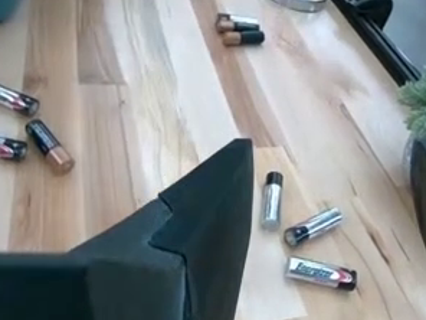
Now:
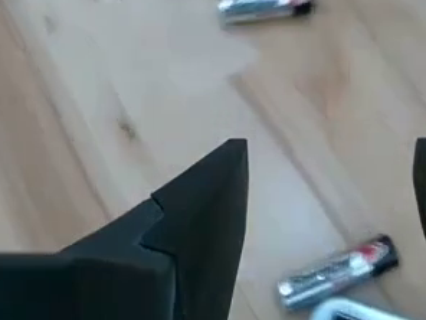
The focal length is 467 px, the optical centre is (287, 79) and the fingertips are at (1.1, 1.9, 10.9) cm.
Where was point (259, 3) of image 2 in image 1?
[317, 271]
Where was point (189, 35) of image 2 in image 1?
[259, 276]
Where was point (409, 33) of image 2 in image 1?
out of view
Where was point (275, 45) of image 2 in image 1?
[320, 307]
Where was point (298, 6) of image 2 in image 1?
[343, 282]
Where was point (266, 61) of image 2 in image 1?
[312, 319]
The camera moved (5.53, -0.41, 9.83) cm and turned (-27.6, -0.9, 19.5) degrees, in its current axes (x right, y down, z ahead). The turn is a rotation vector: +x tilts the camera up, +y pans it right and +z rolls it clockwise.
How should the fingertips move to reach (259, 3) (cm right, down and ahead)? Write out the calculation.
Match in image 1: (317, 271)
Lens distortion: small
Corrected for the turn = (317, 271) rotated by (27.6, 0.9, -19.5) degrees = (344, 20)
Parallax in x = 344 - 259 = 85 px
Pixels from centre = 344 - 287 = 57 px
Depth = (focal length × move right - pixels from centre × move ahead) / parallax = (467 × 5.53 - 57 × 9.83) / 85 = (2582.51 - 560.31) / 85 = 2022.2 / 85 = 23.8 cm
Right of the camera = (x - centre x) × depth / focal length = (259 - 287) × 23.8 / 467 = -1.4 cm
Down from the camera = (y - centre y) × depth / focal length = (3 - 79) × 23.8 / 467 = -3.9 cm
From the fingertips = (right, down, depth) - fingertips = (-1.4, -3.9, 23.8) - (1.1, 1.9, 10.9) = (-2.5, -5.8, 12.9) cm
Between the fingers? no
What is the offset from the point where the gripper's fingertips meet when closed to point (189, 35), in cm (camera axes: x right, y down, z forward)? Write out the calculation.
Match in image 1: (259, 276)
Lens distortion: small
Corrected for the turn = (259, 276) rotated by (27.6, 0.9, -19.5) degrees = (294, 41)
Parallax in x = 294 - 189 = 105 px
Pixels from centre = 294 - 287 = 7 px
Depth = (focal length × move right - pixels from centre × move ahead) / parallax = (467 × 5.53 - 7 × 9.83) / 105 = (2582.51 - 68.81) / 105 = 2513.7 / 105 = 23.9 cm
Right of the camera = (x - centre x) × depth / focal length = (189 - 287) × 23.9 / 467 = -5.0 cm
Down from the camera = (y - centre y) × depth / focal length = (35 - 79) × 23.9 / 467 = -2.3 cm
From the fingertips = (right, down, depth) - fingertips = (-5.0, -2.3, 23.9) - (1.1, 1.9, 10.9) = (-6.1, -4.2, 13.0) cm
Between the fingers? no
